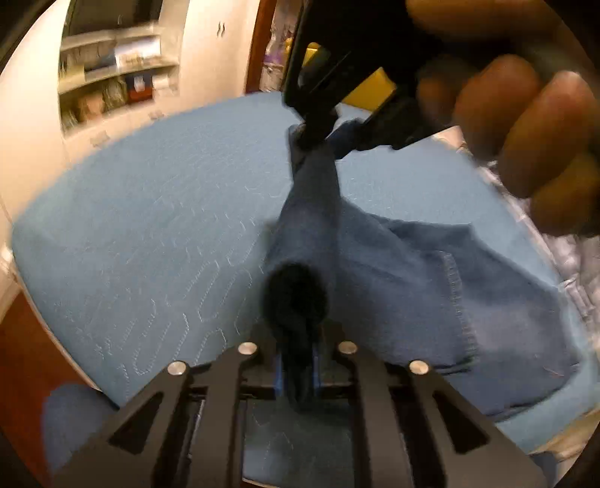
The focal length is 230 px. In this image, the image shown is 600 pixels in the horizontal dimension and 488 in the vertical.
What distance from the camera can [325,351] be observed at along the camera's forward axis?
0.262 ft

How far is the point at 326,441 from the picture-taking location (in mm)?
136

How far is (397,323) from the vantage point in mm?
193

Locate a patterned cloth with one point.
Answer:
(578, 270)

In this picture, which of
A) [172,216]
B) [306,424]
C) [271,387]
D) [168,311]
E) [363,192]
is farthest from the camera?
[363,192]

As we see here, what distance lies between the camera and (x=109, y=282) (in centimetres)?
18.7

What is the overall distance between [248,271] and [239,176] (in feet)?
0.674

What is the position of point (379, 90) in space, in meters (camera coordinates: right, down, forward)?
(0.536, -1.039, 1.218)

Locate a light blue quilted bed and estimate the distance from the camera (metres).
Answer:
(157, 233), 0.252 metres

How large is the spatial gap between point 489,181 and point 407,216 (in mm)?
998

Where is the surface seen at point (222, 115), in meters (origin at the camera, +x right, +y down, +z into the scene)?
(-0.256, -0.441, 0.661)

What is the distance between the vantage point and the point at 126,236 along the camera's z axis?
23.6 centimetres

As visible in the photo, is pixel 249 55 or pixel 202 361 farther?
pixel 249 55

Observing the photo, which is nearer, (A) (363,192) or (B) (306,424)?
(B) (306,424)

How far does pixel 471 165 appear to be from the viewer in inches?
45.44

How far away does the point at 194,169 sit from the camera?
0.376 metres

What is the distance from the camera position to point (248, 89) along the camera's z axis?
82.40 inches

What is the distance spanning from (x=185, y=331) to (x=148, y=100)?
5.559ft

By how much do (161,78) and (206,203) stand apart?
5.419ft
